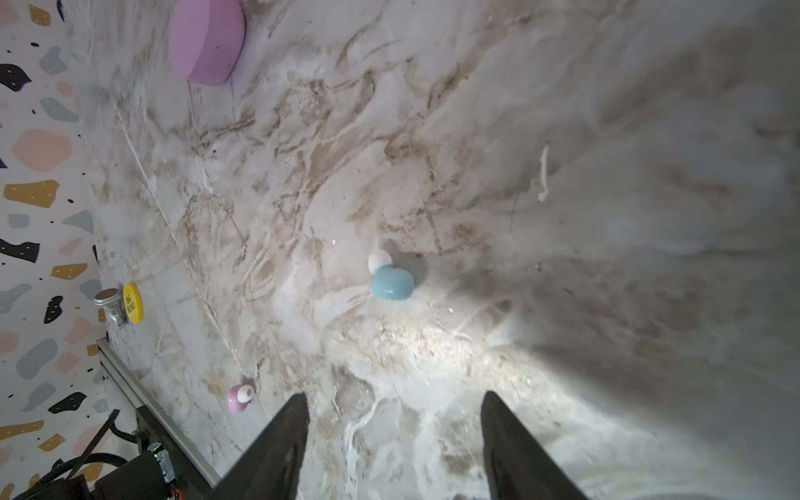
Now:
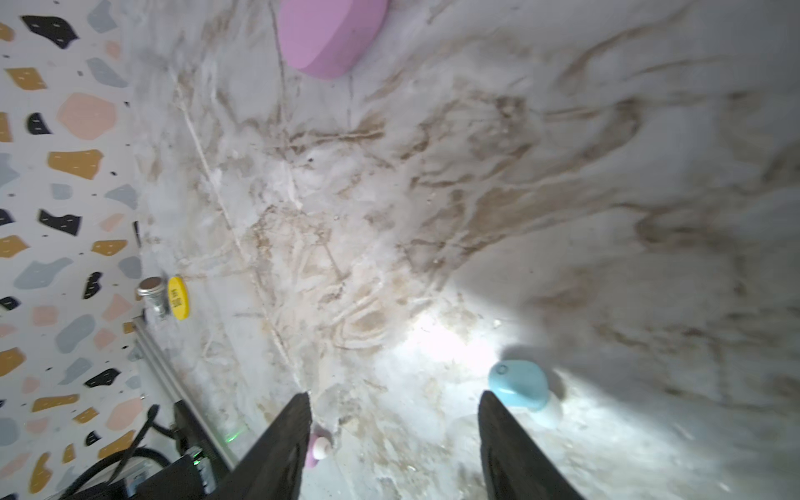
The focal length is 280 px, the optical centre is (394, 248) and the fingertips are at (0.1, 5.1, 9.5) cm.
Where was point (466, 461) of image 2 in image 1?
[334, 359]
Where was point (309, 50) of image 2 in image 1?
[190, 62]
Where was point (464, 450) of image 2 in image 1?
[331, 350]
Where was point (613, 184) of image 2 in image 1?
[370, 126]
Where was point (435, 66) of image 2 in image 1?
[276, 66]
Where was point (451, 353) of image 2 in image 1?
[313, 276]
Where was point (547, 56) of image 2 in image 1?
[329, 50]
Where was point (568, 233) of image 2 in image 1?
[356, 165]
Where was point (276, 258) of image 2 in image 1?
[201, 240]
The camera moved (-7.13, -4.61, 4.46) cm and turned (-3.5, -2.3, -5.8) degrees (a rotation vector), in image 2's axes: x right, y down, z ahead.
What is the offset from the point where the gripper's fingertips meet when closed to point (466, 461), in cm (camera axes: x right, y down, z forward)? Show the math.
Match in image 1: (334, 359)
Lens distortion: small
Without the rotation = (334, 359) rotated by (3.5, 2.3, 5.8) degrees = (337, 333)
Disparity in x = 337 - 466 = -129 px
Pixels from centre = 337 - 394 = -57 px
Depth = (focal length * move right - pixels from centre * move ahead) / disparity = (280 * (-7.13) - (-57) * 4.46) / (-129) = (-1996.4 - (-254.22)) / (-129) = -1742.18 / (-129) = 13.5 cm
Right of the camera ~ 3.5 cm
Down from the camera ~ 9.6 cm
From the fingertips = (right, down, depth) - fingertips = (3.5, 9.6, 13.5) - (0.1, 5.1, 9.5) = (3.4, 4.5, 4.0) cm
Is that point where the fingertips would close? no
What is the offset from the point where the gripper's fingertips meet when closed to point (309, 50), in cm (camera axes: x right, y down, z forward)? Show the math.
Match in image 1: (190, 62)
Lens distortion: small
Without the rotation = (190, 62) rotated by (3.5, 2.3, 5.8) degrees = (219, 22)
Disparity in x = 219 - 309 = -90 px
Pixels from centre = 219 - 394 = -175 px
Depth = (focal length * move right - pixels from centre * move ahead) / disparity = (280 * (-7.13) - (-175) * 4.46) / (-90) = (-1996.4 - (-780.5)) / (-90) = -1215.9 / (-90) = 13.5 cm
Right of the camera ~ -4.1 cm
Down from the camera ~ -8.9 cm
From the fingertips = (right, down, depth) - fingertips = (-4.1, -8.9, 13.5) - (0.1, 5.1, 9.5) = (-4.2, -14.0, 4.0) cm
Is that point where the fingertips would close? no
